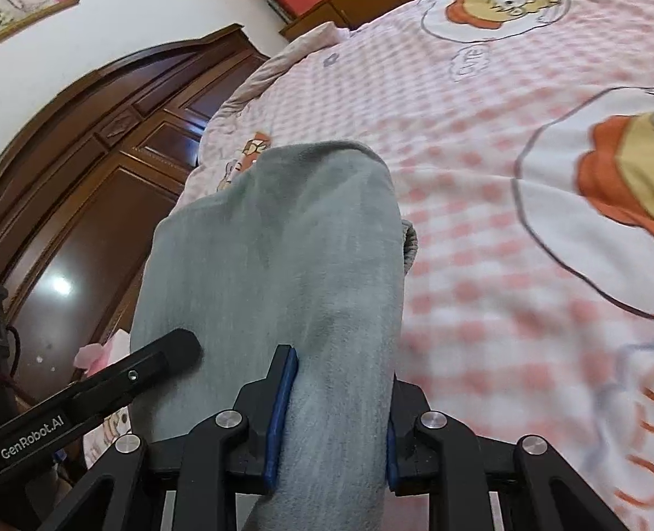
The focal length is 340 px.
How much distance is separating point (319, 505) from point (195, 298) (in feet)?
0.440

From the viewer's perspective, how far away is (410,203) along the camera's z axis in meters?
0.336

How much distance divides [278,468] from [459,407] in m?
0.138

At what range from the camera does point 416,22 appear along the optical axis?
1.957 feet

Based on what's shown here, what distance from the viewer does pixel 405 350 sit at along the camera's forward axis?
0.227m

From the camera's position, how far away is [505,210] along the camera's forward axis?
0.247 meters

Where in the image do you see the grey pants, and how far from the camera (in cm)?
(278, 252), 15.6 cm

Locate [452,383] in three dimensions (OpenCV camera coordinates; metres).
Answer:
(0.077, 0.072, 0.188)

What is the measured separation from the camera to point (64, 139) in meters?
0.740

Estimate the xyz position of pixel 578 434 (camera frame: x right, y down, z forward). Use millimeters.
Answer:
(127, 85, 119)

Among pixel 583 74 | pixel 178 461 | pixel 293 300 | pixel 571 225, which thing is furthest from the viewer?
pixel 583 74

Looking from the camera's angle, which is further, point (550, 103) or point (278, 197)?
point (550, 103)

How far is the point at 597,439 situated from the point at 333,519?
0.143 m

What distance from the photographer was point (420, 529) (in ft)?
0.454

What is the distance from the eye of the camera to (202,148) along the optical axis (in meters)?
0.960

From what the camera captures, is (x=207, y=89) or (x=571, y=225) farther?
(x=207, y=89)

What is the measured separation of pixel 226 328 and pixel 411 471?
0.370 ft

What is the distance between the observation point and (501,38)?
441mm
